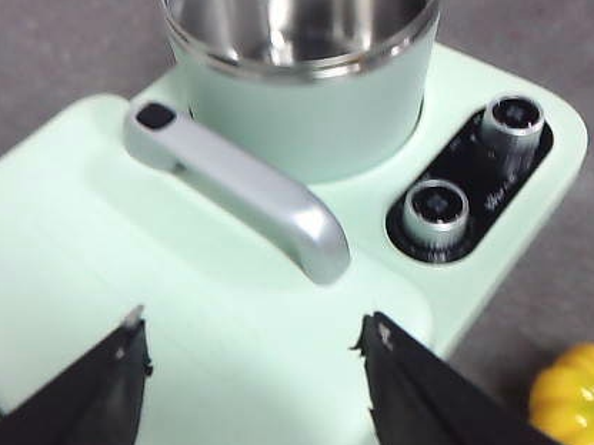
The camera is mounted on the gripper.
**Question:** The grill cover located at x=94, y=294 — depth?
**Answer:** 12.4 in

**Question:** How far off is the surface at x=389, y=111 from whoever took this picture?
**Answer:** 14.2 in

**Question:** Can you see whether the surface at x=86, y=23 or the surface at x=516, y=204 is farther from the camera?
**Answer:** the surface at x=86, y=23

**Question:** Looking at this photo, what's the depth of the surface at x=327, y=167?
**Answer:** 14.9 in

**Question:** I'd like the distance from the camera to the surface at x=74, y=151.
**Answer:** 14.5 in

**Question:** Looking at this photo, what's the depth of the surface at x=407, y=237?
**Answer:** 14.1 in

